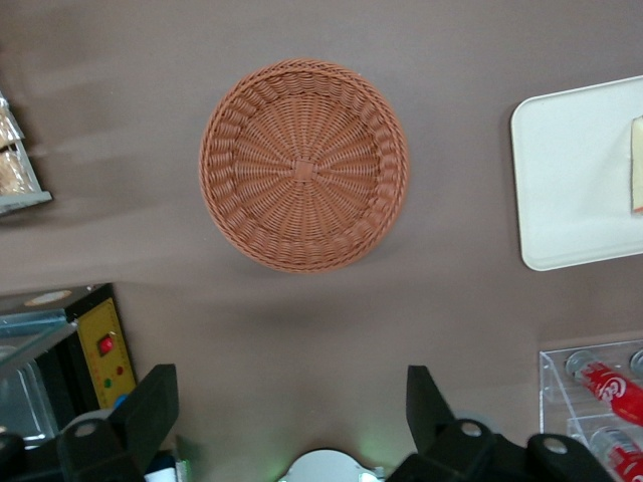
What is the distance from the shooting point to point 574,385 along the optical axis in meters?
0.666

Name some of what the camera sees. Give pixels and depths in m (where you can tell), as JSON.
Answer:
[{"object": "tray", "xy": [562, 170], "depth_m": 0.587}, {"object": "sandwich", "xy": [637, 166]}]

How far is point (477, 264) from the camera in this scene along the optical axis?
2.045 ft

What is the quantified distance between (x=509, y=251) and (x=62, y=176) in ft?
2.335

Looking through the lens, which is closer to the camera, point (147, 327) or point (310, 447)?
point (147, 327)

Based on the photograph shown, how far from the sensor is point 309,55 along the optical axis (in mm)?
558

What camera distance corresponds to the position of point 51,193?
1.993 ft

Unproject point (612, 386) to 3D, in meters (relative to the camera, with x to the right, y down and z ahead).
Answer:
(0.430, 0.209, 0.579)

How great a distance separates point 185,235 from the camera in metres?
0.619

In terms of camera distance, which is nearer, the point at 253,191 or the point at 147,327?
the point at 253,191

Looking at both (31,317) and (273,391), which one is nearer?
(31,317)

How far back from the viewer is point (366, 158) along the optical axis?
0.575m

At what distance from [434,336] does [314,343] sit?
201mm

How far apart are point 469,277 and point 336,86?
360 mm

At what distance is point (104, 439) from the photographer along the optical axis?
0.330ft

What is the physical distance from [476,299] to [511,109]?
29.7cm

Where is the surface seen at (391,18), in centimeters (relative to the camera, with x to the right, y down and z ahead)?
(9.4, -32.1, 54.6)

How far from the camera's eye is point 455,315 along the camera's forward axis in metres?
0.643
